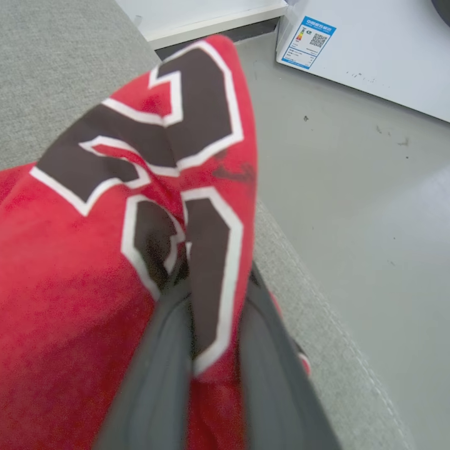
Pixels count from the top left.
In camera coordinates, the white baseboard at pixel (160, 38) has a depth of 56.1 centimeters.
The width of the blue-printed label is 7.6 centimeters.
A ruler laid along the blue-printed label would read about 10.7 centimeters.
